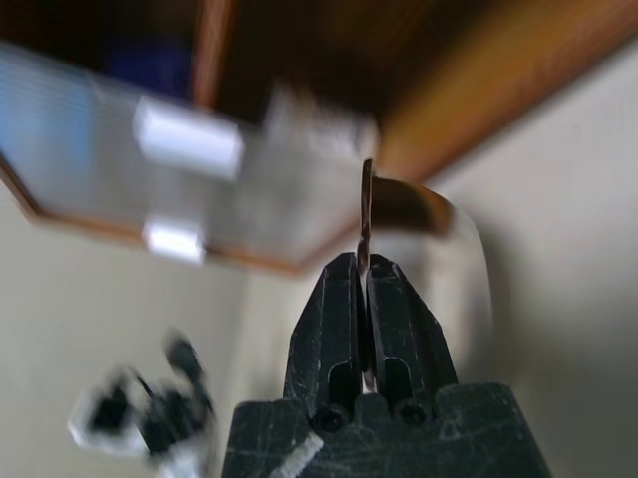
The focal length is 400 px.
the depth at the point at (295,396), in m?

Around 0.069 m.

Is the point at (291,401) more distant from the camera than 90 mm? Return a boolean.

False

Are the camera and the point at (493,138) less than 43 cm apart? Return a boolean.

True

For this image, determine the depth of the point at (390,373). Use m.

Around 0.072 m.

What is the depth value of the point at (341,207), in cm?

Around 28.4 cm.

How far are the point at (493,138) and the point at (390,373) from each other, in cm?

Around 15.2 cm.

